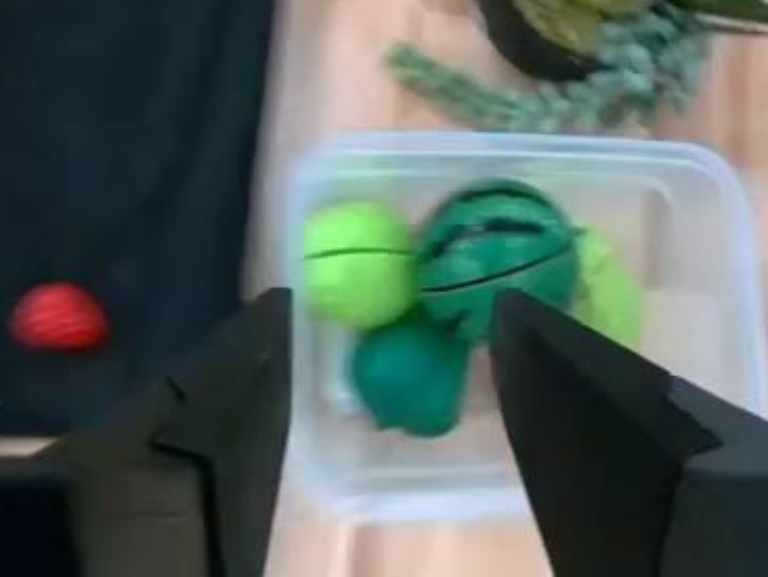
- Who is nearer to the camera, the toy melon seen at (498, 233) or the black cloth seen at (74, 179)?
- The toy melon.
